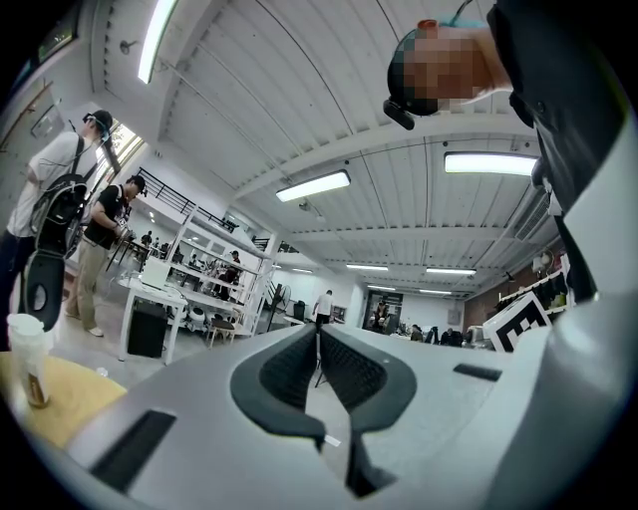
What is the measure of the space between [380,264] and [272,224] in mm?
3300

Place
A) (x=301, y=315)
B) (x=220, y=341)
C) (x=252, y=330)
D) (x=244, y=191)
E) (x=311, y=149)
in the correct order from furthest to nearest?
(x=301, y=315) > (x=252, y=330) > (x=244, y=191) > (x=220, y=341) > (x=311, y=149)

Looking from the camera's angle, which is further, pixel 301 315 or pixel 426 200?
pixel 301 315

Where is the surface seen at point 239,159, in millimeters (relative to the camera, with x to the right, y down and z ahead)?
(-1247, -1492, 2055)

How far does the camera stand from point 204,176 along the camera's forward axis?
2359 millimetres

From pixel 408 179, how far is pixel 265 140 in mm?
1943

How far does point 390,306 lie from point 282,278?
13.486 ft

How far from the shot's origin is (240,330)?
9.077 feet

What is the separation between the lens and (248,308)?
3.20m

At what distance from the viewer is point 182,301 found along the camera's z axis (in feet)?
3.76

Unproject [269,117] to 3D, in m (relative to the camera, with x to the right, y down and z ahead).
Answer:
(-0.539, -1.539, 1.329)

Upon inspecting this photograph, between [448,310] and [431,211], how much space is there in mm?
4298

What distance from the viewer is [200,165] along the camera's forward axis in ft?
7.34

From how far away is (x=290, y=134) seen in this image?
1.53 m

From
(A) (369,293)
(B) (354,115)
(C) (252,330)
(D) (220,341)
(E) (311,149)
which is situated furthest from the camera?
(A) (369,293)

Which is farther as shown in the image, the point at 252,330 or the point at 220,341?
the point at 252,330

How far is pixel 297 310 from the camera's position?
4152mm

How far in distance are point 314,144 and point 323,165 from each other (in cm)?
33.8

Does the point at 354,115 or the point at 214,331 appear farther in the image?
the point at 214,331

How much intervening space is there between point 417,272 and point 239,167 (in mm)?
5061

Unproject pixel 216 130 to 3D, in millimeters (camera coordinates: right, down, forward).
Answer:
(-1413, -1713, 1543)

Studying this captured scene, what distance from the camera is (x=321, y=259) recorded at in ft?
16.31

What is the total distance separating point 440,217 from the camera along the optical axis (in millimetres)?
2113
